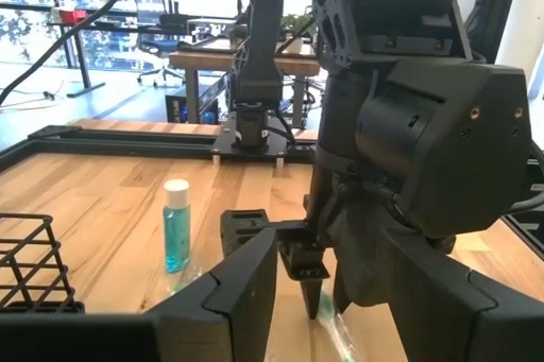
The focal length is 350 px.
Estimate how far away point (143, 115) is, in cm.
313.6
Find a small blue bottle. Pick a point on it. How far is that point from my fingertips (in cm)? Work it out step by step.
Where the fingertips would meet: at (331, 234), depth ~ 11.0 cm
Small blue bottle: at (175, 211), depth ~ 31.5 cm
Ahead = object depth - fingertip depth = 31.5 - 11.0 = 20.5 cm
Right of the fingertips ~ -12.4 cm
Down from the fingertips ~ 1.5 cm
Total distance = sqrt(ahead**2 + right**2 + down**2) = sqrt(20.5**2 + (-12.4)**2 + 1.5**2) = 24.0 cm
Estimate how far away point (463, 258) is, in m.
0.385
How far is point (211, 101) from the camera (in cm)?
227.3
